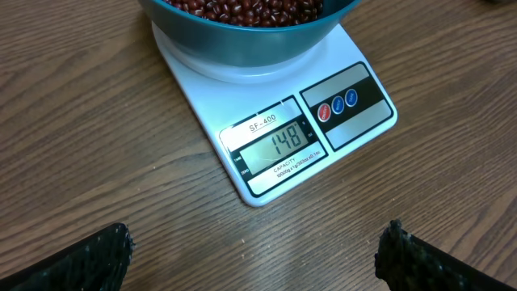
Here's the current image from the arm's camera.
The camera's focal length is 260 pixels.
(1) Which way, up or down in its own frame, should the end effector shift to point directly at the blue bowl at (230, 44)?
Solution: up
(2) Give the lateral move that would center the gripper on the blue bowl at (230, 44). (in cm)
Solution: 1.5 cm left
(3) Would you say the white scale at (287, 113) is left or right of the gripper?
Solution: right
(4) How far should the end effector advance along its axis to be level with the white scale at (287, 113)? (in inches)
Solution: approx. 5.0 in
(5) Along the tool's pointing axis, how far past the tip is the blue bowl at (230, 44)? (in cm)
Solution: approx. 8.1 cm
